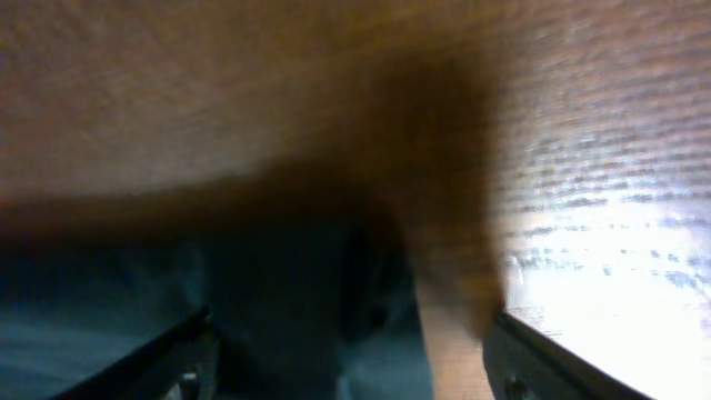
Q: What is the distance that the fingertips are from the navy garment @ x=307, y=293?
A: 16 millimetres.
